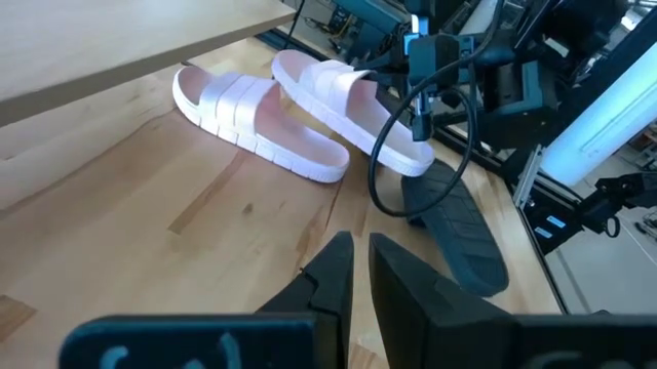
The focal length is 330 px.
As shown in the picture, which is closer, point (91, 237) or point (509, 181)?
point (91, 237)

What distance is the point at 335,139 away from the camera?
533mm

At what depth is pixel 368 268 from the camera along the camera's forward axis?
0.355 m

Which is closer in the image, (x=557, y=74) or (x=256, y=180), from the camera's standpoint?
(x=557, y=74)

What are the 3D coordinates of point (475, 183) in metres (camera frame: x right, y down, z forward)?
(0.290, -0.008, 0.666)

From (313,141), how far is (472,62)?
221 mm

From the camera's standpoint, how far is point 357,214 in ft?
1.380

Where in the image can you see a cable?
[373,162]

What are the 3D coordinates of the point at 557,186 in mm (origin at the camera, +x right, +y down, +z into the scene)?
(564, -4, 821)

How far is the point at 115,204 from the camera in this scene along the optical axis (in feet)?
0.906

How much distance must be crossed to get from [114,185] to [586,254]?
3.413m

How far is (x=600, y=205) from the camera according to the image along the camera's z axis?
0.753 metres

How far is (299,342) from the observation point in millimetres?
35

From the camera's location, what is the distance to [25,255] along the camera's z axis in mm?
219

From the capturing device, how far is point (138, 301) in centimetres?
23.0

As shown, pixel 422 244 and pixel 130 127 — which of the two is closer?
pixel 130 127

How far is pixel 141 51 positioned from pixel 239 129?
205 millimetres

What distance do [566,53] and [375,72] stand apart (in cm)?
21.8
